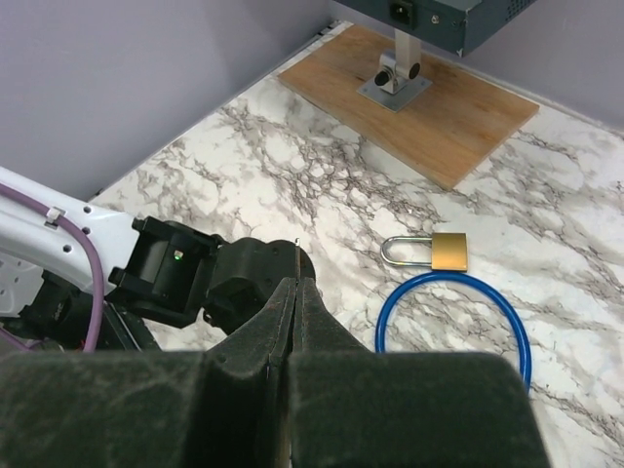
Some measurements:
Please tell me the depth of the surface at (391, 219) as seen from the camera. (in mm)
573 millimeters
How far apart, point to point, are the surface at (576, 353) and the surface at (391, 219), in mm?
281 millimeters
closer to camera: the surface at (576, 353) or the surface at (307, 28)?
the surface at (576, 353)
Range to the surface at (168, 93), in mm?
760 millimeters
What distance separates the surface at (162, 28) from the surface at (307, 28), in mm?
349 millimeters
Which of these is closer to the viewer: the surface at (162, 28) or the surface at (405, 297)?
the surface at (405, 297)
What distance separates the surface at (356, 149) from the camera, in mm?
659 millimeters
